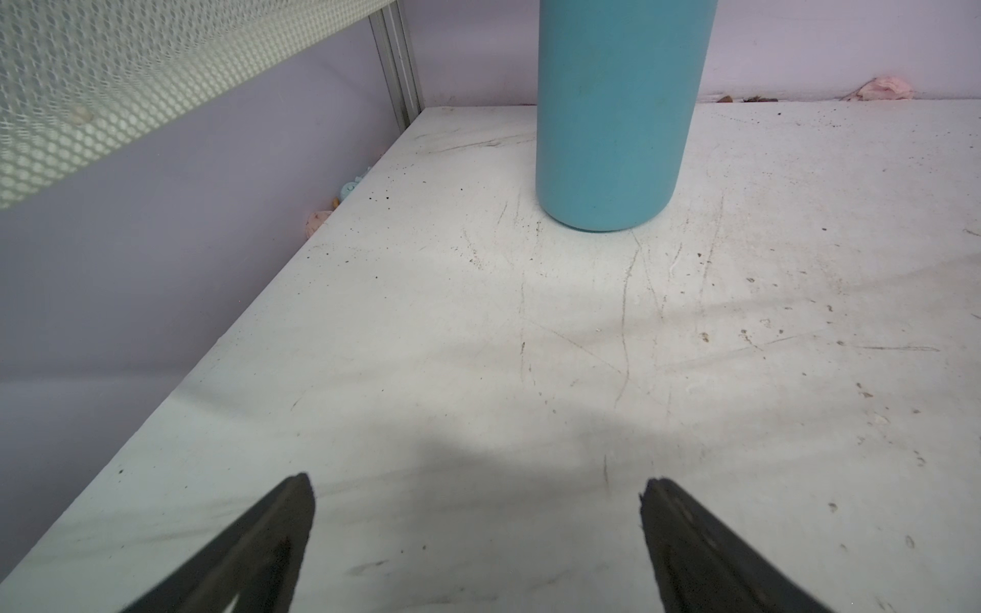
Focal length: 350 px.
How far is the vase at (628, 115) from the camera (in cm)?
20.5
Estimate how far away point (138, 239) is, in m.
0.218
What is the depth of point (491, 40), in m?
0.380
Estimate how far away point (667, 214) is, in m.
0.250
